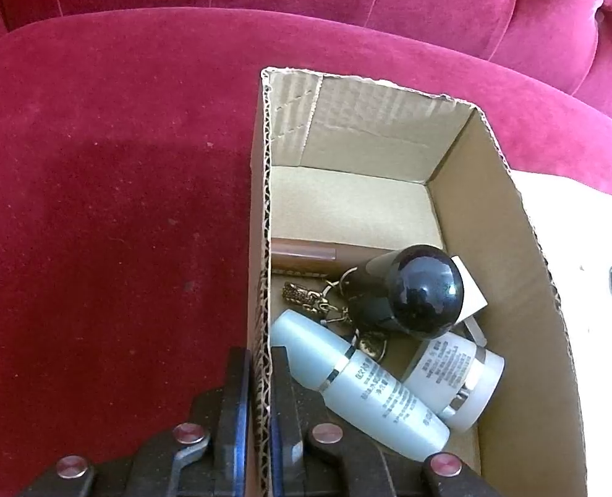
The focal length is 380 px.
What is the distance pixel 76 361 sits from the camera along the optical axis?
13.4cm

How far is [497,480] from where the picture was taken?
13.3cm

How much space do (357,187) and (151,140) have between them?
4.93 inches

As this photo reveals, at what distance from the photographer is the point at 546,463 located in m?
0.109

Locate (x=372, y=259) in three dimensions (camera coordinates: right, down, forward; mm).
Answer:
(30, 5, 169)

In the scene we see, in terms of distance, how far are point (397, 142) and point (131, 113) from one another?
0.167 metres

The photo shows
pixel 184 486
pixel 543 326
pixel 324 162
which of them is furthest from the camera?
pixel 324 162

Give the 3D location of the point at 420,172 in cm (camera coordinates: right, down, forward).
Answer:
(7.0, -4.6, 21.9)

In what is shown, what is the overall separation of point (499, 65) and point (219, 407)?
0.492 m

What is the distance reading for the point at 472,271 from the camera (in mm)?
182

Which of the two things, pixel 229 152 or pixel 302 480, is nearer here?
pixel 302 480

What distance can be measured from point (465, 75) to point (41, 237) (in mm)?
399

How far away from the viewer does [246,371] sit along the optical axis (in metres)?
0.100

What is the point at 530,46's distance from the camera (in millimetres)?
397

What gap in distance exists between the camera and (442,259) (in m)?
0.140

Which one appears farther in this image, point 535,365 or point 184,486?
point 535,365

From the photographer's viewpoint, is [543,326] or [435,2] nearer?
[543,326]

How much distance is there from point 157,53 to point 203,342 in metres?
0.245

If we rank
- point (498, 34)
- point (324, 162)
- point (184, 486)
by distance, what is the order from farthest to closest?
point (498, 34), point (324, 162), point (184, 486)

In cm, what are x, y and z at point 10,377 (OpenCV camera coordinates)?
(-12.7, 5.6, 12.2)

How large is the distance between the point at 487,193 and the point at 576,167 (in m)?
0.239

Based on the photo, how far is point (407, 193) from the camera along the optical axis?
221mm

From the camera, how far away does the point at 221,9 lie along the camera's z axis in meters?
0.336
